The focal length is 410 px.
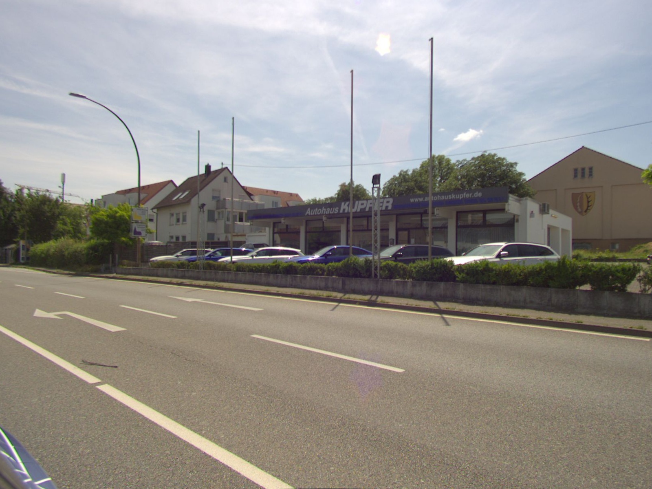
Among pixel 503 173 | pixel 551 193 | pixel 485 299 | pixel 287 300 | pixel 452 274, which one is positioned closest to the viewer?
pixel 485 299

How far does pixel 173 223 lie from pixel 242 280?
39.3 meters

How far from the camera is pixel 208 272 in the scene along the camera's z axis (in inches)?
736

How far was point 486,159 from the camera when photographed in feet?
145

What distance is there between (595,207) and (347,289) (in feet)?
151

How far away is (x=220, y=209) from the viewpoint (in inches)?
1962

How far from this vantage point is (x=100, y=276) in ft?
82.7

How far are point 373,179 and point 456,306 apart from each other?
14.9ft

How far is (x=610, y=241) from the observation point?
45.6 metres

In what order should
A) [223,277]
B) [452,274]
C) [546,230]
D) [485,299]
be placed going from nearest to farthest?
[485,299]
[452,274]
[223,277]
[546,230]

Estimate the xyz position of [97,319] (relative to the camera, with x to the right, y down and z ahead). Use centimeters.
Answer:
(-497, 158, 893)

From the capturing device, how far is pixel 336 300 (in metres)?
11.0

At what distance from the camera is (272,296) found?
1296 cm

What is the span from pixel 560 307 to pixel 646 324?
1.75 metres

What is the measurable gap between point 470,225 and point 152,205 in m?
57.5

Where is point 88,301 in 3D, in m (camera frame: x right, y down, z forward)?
(-7.20, 1.67, 12.47)

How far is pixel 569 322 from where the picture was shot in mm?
7144

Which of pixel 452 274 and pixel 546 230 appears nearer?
pixel 452 274

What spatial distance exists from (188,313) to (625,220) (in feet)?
168

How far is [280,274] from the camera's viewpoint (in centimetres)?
1522

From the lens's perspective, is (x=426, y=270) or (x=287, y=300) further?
(x=287, y=300)

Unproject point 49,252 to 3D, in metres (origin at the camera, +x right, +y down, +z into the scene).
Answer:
(-27.00, 0.70, 40.24)

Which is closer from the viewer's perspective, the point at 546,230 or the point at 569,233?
the point at 546,230
